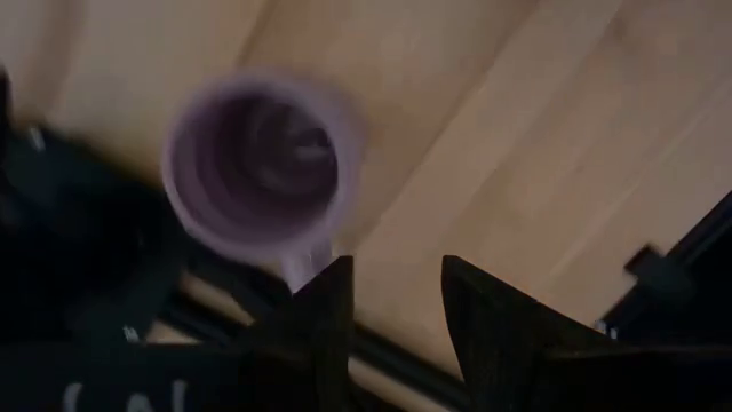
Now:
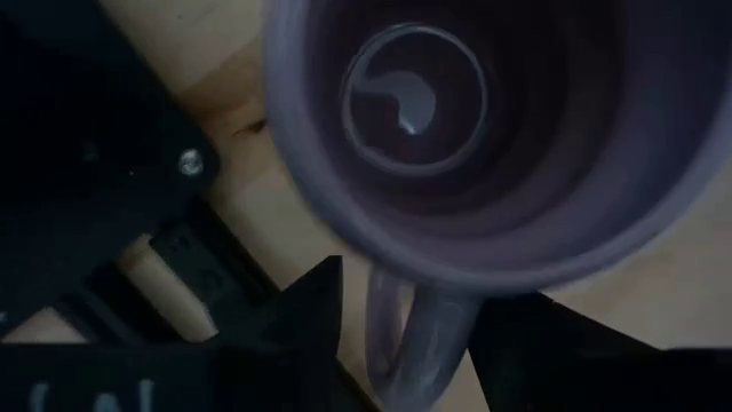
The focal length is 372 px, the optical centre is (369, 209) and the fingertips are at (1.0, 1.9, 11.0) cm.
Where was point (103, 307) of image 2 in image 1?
[181, 319]
